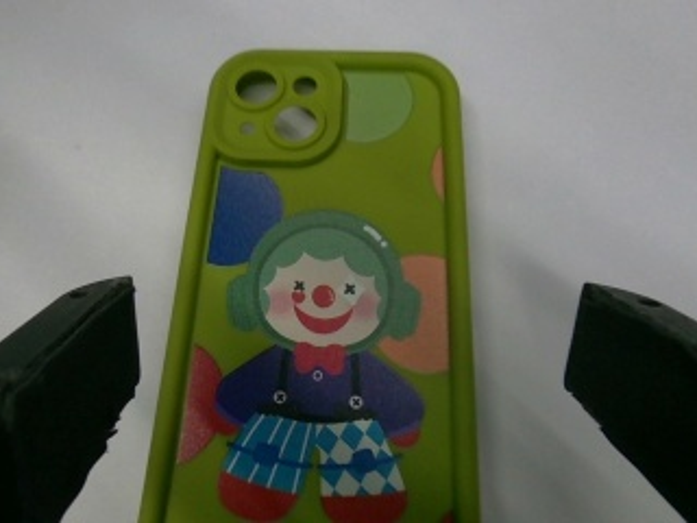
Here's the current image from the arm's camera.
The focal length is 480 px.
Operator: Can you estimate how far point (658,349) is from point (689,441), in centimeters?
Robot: 1.3 centimeters
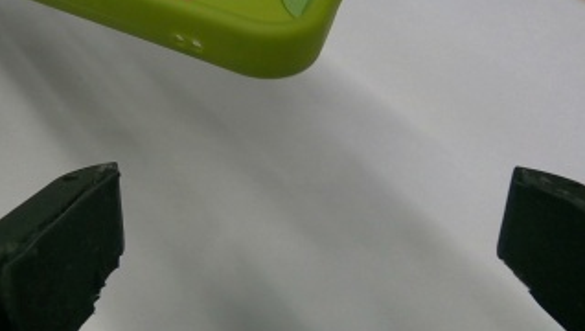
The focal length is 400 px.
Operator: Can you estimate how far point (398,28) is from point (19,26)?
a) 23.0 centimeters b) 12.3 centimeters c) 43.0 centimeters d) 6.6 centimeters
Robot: a
